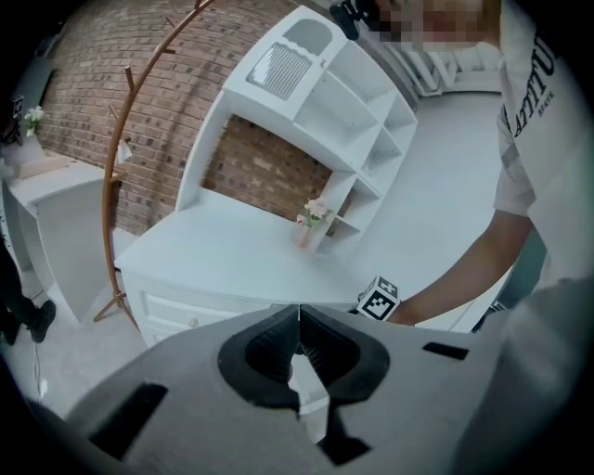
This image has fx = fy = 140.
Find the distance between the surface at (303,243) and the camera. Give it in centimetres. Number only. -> 79.9
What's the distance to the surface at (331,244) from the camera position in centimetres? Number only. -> 103.8
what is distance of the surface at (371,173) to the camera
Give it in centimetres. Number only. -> 88.1
